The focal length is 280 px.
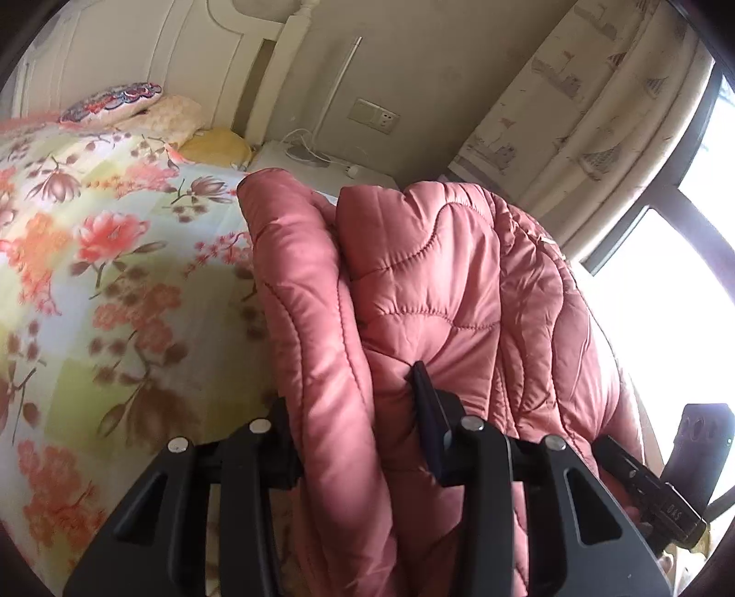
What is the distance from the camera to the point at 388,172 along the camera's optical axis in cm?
104.5

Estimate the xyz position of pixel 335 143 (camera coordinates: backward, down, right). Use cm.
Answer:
(-91.8, -58.0, -11.1)

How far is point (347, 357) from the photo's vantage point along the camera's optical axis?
99 mm

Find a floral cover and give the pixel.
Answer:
[106, 276]

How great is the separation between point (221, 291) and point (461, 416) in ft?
0.63

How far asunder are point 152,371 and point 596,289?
1.04m

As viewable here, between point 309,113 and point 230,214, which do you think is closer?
point 230,214

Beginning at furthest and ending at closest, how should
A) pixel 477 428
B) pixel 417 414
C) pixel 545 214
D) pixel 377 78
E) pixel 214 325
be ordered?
pixel 377 78, pixel 545 214, pixel 214 325, pixel 417 414, pixel 477 428

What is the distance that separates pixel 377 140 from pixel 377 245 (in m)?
0.99

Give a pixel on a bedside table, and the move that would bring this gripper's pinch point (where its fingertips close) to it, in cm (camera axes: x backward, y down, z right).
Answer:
(324, 177), offset (-65.9, -40.8, -12.5)

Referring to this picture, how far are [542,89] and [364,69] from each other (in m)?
0.59

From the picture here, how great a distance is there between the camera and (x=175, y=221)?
8.85 inches

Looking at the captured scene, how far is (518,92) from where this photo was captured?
1.971 ft

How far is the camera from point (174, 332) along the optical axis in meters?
0.16

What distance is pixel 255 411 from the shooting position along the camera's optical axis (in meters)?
0.16

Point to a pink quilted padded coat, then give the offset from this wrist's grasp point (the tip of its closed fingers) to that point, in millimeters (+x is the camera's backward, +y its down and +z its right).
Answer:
(414, 294), offset (5, -38, 22)

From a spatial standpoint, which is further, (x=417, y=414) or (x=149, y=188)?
(x=149, y=188)

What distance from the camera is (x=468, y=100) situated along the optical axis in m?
0.83

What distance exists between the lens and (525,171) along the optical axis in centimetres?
67.4

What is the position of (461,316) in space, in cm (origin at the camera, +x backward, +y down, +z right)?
(-14.3, 0.7, 5.0)
